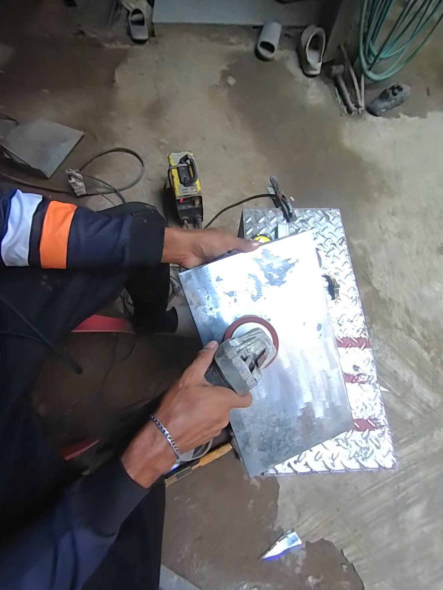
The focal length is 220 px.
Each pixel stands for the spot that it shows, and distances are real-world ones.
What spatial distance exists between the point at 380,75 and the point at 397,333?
1.555 meters

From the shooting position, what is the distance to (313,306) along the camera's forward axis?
1.372ft

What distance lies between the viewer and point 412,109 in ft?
4.222

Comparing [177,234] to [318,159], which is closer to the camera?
[177,234]

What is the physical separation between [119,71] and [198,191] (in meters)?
1.026

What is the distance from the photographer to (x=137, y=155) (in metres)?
1.056

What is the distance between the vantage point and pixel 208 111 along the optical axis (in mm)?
1154

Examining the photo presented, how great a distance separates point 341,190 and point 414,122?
25.94 inches

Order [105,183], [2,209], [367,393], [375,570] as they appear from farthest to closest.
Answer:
[105,183] → [375,570] → [367,393] → [2,209]

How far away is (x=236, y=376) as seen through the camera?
0.288m

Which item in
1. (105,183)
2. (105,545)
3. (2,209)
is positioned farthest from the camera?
(105,183)

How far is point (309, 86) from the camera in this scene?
1217 millimetres

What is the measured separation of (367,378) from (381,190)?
3.241ft

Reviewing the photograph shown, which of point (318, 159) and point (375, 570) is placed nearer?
point (375, 570)

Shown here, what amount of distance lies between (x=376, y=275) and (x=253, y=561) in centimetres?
108.7

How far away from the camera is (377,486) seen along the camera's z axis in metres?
0.706

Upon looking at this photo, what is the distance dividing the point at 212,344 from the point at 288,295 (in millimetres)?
175

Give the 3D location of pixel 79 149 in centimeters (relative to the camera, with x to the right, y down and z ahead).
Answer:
(-70.0, -71.7, 105.8)

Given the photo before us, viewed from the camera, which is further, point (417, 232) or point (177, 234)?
point (417, 232)

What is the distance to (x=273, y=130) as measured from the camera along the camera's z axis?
1.158m

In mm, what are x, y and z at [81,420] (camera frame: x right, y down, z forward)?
(-478, 427, 733)

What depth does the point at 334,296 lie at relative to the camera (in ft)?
1.862

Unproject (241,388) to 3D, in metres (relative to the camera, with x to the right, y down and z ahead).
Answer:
(0.027, 0.127, 0.290)
